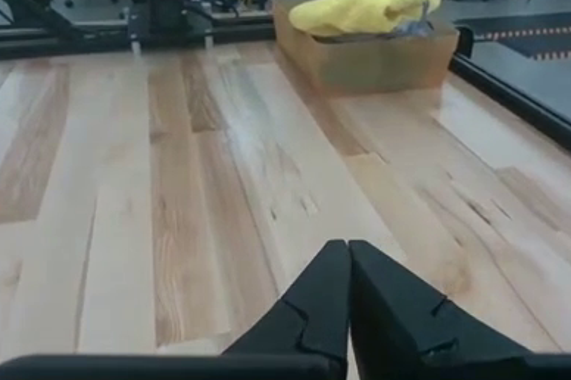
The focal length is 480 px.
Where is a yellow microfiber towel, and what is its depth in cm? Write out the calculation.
Pixel: (355, 12)
Edges: (291, 23), (438, 2)
Size in pixels = sqrt((438 - 291)**2 + (23 - 2)**2) = 148 px
Actual size ~ 17.5 cm
Depth = focal length * actual size / size in pixels = 480 * 17.5 / 148 = 56.8 cm
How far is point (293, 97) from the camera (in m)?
0.570
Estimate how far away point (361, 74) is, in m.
0.565
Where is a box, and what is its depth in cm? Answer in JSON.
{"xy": [368, 67], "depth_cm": 56.0}
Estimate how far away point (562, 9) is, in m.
4.130
